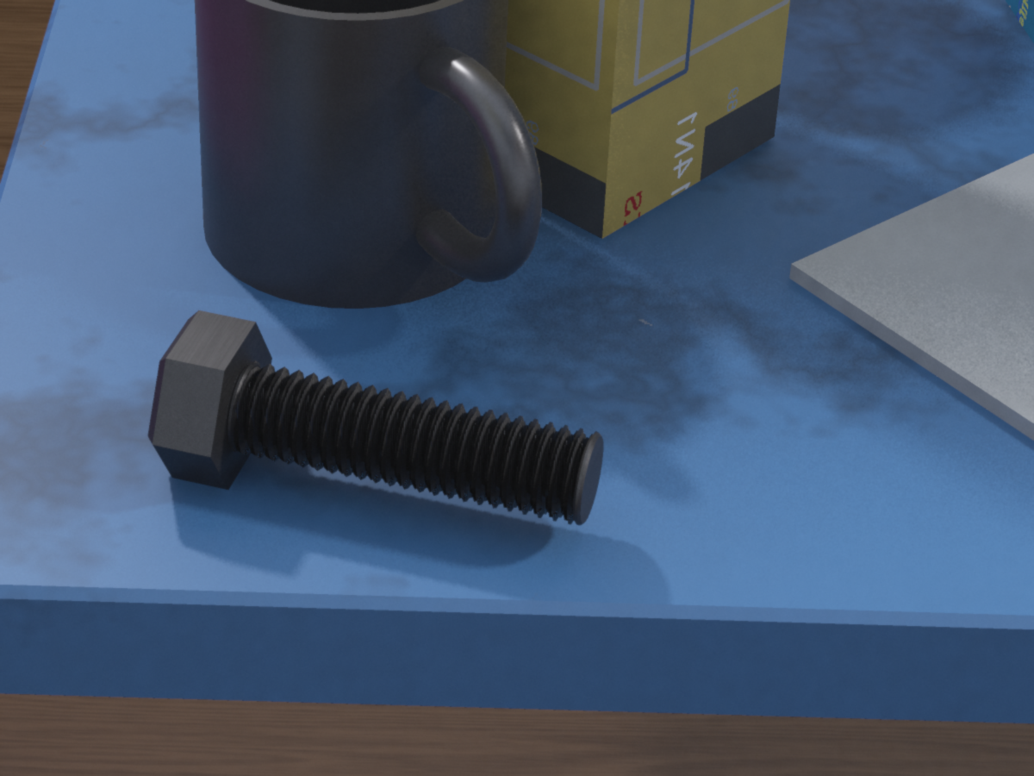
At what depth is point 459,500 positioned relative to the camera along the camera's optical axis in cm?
54.0

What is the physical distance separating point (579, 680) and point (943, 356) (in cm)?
12.0

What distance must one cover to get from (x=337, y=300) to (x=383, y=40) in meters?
0.07

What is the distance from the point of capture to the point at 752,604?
51.7cm

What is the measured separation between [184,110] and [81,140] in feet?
0.10

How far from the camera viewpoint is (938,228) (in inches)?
24.54

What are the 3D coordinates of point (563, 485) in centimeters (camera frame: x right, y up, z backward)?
(0.9, -2.0, -51.5)

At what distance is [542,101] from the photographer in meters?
0.61

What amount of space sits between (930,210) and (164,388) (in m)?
0.21

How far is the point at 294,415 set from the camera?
0.53 m

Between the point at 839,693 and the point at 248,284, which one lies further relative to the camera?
the point at 248,284

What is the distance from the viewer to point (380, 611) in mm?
515

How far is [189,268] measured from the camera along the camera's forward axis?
60.4 cm

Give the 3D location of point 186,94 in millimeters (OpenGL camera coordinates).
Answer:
(-86, 76, -668)

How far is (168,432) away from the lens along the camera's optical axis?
1.721 ft

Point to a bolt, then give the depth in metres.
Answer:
(353, 429), 0.524 metres

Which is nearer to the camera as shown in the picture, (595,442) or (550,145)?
(595,442)

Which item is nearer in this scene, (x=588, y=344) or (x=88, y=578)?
(x=88, y=578)
